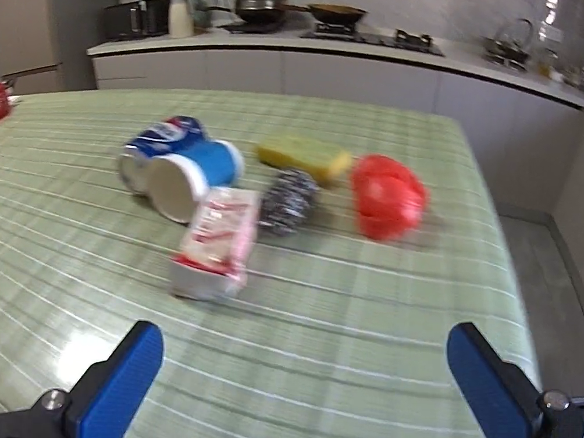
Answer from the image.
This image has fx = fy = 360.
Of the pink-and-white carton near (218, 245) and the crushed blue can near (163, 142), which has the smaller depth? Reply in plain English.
The closer one is the pink-and-white carton.
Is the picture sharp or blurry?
Somewhat blurry
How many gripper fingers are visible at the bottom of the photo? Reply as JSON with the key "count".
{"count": 2}
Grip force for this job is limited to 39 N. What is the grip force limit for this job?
The grip force limit is 39 N.
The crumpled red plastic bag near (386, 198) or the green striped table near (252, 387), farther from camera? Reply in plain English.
The crumpled red plastic bag is further away.
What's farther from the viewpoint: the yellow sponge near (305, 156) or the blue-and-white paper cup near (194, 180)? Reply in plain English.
The farther one is the yellow sponge.
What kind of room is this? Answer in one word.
Kitchen
